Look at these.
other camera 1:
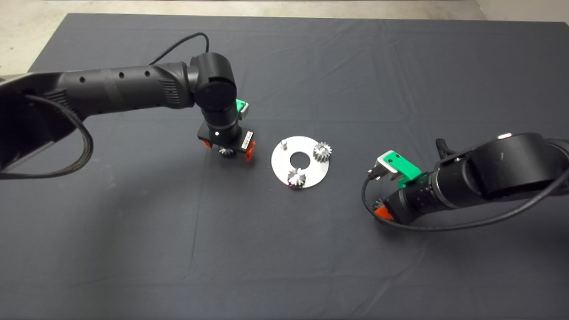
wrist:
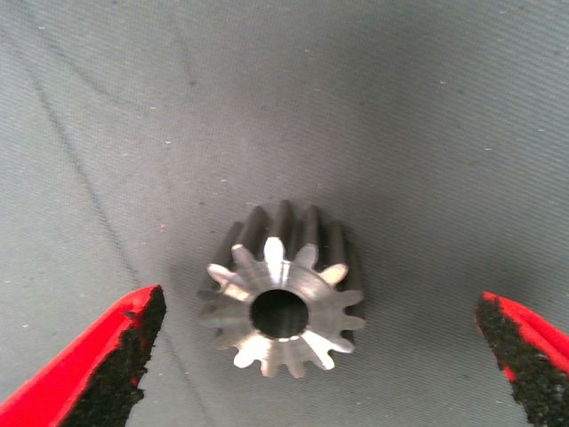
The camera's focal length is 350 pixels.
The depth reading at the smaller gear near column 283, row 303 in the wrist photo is 0.09 metres.
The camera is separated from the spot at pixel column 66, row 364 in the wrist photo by 0.06 metres.
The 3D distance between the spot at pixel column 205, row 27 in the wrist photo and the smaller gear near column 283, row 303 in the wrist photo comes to 0.07 metres.
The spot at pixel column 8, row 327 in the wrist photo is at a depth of 0.13 metres.
